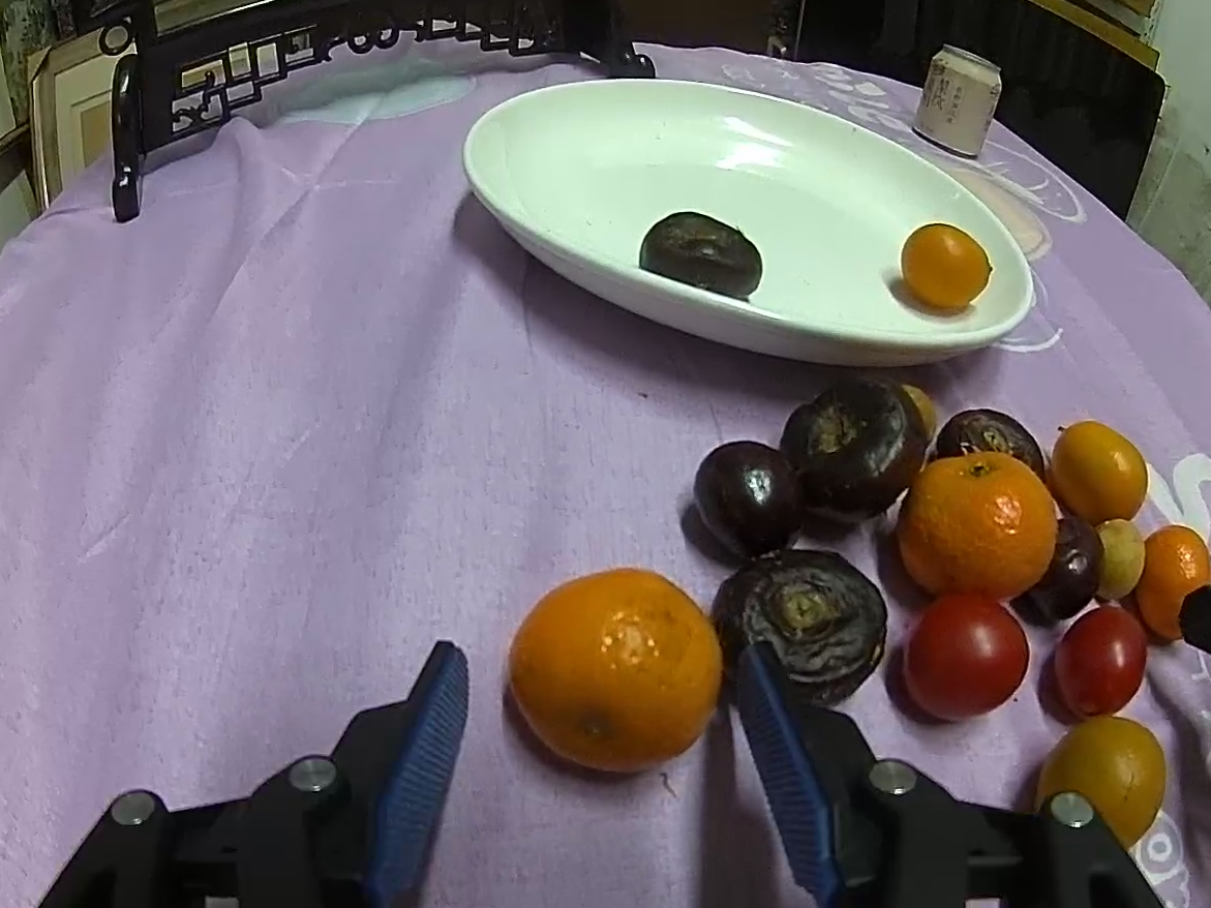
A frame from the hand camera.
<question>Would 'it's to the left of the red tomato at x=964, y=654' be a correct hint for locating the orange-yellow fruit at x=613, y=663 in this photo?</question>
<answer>yes</answer>
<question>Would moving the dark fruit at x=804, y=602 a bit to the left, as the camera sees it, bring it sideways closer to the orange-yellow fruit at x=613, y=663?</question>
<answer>yes</answer>
